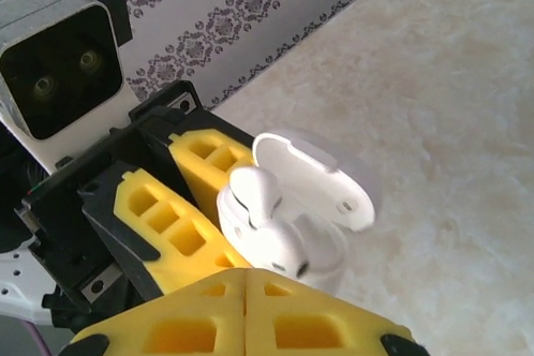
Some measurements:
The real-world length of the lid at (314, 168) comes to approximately 4.4 cm.
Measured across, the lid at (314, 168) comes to 2.0 cm.
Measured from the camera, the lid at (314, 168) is 12.1 cm away.
